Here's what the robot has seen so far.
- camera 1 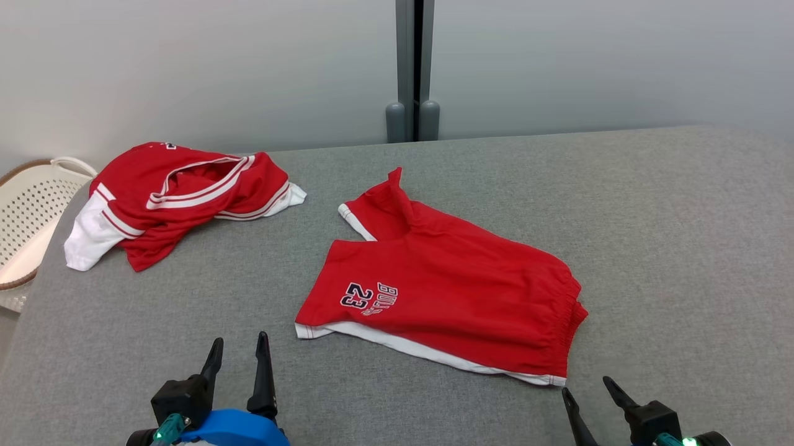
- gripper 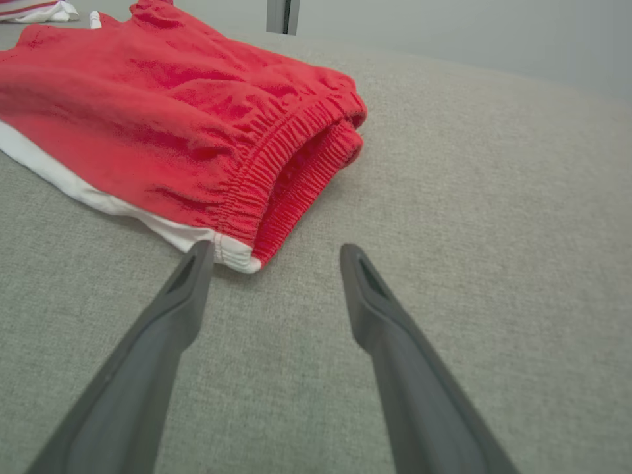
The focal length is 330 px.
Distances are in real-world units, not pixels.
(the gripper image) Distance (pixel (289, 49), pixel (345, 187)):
8.5 inches
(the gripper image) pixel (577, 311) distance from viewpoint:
6.5 inches
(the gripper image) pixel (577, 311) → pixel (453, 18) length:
24.5 inches
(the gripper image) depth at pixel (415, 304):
6.1 inches
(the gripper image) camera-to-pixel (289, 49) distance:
12.8 inches
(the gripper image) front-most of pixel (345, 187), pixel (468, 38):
pixel (345, 187)
